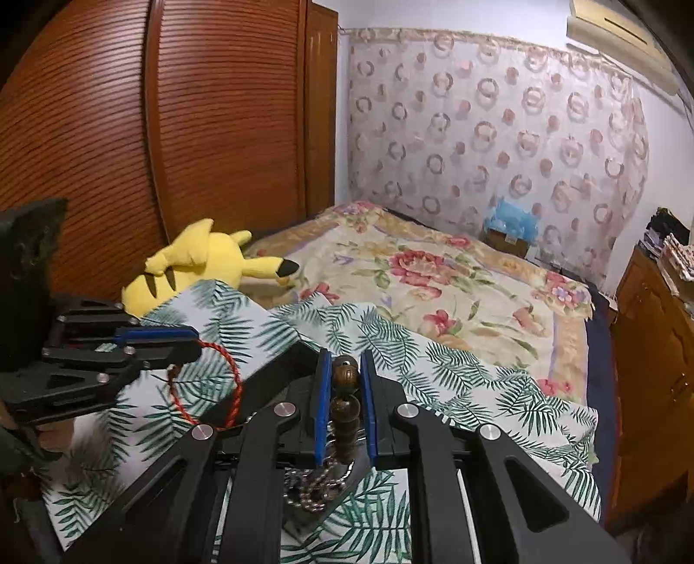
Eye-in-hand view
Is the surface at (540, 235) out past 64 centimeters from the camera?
Yes.

